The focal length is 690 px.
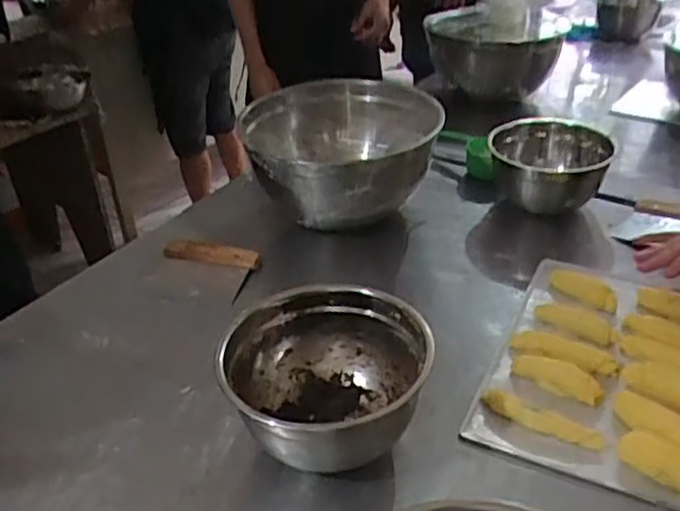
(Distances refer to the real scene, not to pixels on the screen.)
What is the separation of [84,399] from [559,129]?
0.770 m

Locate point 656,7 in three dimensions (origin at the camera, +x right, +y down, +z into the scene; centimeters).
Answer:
(69.9, -54.8, 151.9)

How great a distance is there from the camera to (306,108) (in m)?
1.043

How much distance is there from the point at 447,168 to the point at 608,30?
2.039ft

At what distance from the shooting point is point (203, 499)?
0.672 metres

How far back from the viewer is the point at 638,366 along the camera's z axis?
0.767m

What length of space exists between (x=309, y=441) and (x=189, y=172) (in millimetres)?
1819

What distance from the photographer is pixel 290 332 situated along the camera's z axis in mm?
753

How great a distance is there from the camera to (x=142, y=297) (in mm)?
939

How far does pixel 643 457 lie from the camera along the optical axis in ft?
2.183

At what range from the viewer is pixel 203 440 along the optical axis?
2.414 feet

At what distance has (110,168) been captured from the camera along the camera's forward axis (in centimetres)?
232.1

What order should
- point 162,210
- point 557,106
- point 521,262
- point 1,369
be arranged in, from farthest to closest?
point 162,210
point 557,106
point 521,262
point 1,369

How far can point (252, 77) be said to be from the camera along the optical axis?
6.013 feet

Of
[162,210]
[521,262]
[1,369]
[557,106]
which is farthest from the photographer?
[162,210]

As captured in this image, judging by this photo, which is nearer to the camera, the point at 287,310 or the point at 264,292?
the point at 287,310

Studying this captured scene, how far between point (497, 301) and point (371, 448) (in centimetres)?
33.2

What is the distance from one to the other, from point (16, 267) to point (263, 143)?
0.952 metres

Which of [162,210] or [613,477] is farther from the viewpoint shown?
[162,210]

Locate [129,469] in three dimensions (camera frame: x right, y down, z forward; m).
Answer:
(-0.214, 0.217, 0.700)

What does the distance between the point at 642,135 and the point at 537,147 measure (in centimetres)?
37.6

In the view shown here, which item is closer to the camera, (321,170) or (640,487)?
(640,487)

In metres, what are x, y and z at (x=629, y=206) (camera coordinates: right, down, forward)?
(0.446, -0.076, 1.058)
